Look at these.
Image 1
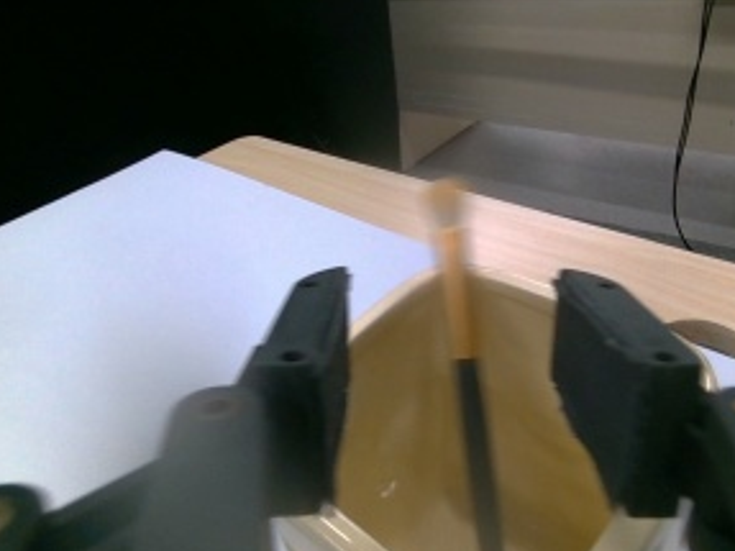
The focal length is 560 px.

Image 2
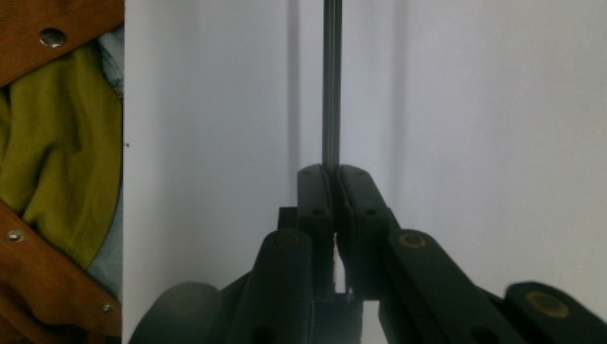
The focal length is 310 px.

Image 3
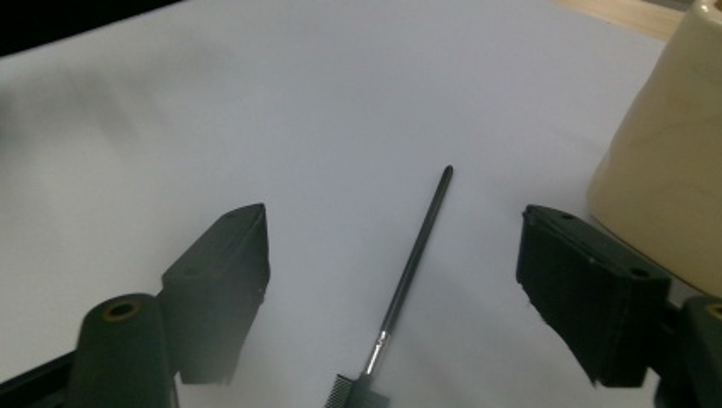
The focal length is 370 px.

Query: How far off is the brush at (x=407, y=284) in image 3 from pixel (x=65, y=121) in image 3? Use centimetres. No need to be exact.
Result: 33
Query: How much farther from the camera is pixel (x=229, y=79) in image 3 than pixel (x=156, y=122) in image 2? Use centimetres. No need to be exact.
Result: 17
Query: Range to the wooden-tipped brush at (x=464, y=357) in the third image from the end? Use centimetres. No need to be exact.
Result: 15
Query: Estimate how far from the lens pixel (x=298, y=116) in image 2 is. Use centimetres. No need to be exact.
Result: 16
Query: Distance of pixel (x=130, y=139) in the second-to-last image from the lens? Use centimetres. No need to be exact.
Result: 17
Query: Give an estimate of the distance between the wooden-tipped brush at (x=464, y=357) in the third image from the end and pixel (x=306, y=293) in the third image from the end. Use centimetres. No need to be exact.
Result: 7
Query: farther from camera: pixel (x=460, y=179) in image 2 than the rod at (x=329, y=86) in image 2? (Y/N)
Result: Y
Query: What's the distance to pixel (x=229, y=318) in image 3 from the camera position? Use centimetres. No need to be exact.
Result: 7
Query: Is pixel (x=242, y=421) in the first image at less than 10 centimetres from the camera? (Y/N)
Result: Y
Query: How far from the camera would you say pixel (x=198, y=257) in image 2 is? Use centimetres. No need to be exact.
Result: 17
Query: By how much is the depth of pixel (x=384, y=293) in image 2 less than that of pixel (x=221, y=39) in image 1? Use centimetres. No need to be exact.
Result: 90
